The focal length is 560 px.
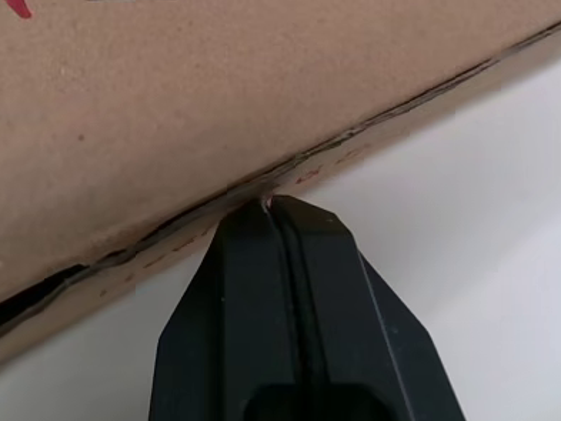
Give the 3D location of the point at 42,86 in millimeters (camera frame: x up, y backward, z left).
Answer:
(16, -67, 30)

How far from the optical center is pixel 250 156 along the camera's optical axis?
0.243 ft

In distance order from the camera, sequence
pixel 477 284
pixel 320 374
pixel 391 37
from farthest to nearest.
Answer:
pixel 477 284 → pixel 391 37 → pixel 320 374

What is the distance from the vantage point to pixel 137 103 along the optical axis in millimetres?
70

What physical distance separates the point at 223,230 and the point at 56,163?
0.023 m

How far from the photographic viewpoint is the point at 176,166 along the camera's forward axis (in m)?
0.070

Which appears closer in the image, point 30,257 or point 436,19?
point 30,257

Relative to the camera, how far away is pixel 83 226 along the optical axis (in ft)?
0.212

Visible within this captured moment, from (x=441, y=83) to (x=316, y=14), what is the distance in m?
0.024

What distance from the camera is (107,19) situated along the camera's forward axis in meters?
0.072

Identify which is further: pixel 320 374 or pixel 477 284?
pixel 477 284

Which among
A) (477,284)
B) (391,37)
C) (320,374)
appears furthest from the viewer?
(477,284)

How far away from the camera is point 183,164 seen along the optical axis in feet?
0.231

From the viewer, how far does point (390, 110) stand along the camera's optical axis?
0.087m

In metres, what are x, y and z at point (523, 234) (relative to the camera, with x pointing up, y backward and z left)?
(-0.006, -0.157, -0.065)

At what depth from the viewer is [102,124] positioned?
0.223 ft

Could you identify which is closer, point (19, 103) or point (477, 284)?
point (19, 103)

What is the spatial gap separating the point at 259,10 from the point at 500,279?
105mm

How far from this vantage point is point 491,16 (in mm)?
99

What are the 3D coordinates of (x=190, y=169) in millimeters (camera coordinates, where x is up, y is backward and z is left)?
(5, -71, 12)

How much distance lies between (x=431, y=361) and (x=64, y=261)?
43 mm
